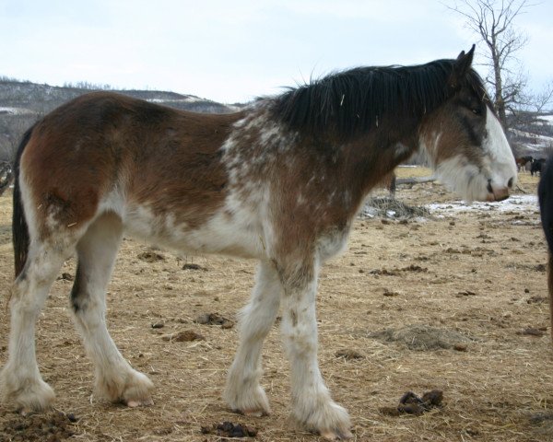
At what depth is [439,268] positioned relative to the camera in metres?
10.1

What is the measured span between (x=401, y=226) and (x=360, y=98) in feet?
37.8

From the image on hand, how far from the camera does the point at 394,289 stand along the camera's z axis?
27.7ft

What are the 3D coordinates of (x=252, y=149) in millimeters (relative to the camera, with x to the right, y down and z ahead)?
(-164, -479, 4180)

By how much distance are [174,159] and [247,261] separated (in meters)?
6.18

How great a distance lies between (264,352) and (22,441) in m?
2.47

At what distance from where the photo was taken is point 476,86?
4.20 meters

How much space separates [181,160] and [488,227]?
12380mm

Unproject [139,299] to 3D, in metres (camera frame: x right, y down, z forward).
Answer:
(-1.64, 0.94, 7.46)

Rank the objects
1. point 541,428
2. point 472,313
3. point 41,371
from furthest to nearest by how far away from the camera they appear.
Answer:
point 472,313
point 41,371
point 541,428

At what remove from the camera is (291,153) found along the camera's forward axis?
4.10 meters

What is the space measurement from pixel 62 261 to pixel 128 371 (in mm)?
913

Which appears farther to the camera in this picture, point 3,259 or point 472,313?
point 3,259

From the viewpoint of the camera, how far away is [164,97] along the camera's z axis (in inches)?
2997

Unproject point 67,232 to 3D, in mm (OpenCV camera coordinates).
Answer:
(-1350, 75, 4035)

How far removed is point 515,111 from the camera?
33.6 meters

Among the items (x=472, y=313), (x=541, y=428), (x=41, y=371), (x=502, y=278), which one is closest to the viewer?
(x=541, y=428)

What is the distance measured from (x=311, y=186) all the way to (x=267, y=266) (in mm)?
697

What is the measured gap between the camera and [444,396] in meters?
4.57

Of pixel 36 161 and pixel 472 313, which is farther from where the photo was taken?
pixel 472 313

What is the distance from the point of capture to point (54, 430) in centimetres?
367

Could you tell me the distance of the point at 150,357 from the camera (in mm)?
5367
